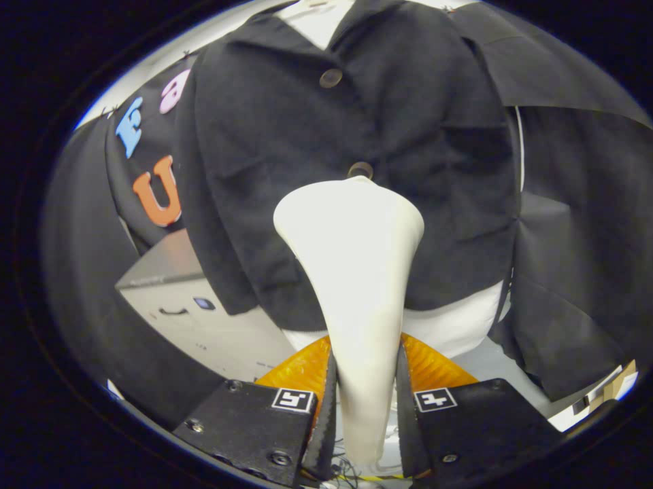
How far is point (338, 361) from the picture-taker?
0.343 ft

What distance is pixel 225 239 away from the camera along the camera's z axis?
0.777 feet

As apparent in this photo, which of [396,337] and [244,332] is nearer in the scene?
[396,337]

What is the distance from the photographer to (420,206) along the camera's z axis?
0.658ft

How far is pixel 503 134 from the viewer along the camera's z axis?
0.535 ft

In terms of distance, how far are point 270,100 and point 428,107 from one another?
0.516 ft

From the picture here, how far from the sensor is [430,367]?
0.082 metres

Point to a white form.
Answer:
(459, 326)

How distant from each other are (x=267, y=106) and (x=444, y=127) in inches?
7.00

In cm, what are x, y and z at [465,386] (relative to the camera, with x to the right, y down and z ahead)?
(5.0, 6.5, 5.4)

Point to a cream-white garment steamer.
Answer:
[354, 272]

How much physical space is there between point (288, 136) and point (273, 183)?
0.054m

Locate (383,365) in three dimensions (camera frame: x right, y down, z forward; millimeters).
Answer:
(27, 74, 96)

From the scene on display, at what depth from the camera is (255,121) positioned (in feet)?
0.571

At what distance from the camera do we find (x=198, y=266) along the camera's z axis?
11.93 inches

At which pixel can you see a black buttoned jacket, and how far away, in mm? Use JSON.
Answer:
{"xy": [350, 136], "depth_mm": 179}

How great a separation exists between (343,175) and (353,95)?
0.315 ft

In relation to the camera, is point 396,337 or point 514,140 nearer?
point 396,337

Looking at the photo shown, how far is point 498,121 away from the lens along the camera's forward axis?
15.5 cm

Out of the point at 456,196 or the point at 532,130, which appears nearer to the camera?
the point at 456,196
